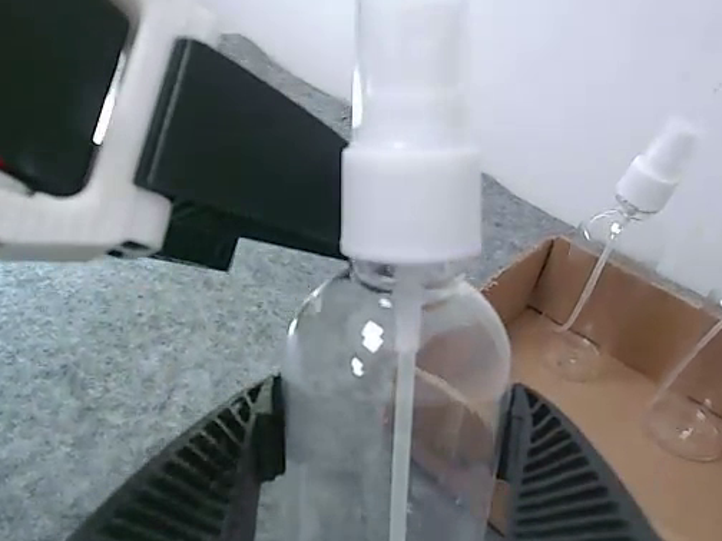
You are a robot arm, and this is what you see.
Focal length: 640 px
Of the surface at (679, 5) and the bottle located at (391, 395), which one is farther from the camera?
I think the surface at (679, 5).

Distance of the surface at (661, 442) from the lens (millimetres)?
It's about 308 millimetres away.

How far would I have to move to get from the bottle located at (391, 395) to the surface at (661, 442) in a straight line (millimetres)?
They're about 250 millimetres apart.

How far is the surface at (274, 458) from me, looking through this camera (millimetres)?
The surface at (274, 458) sits about 120 millimetres away.

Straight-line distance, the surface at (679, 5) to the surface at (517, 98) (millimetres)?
123 millimetres

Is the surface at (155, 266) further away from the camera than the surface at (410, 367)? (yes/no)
yes

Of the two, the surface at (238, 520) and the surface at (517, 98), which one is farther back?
It would be the surface at (517, 98).

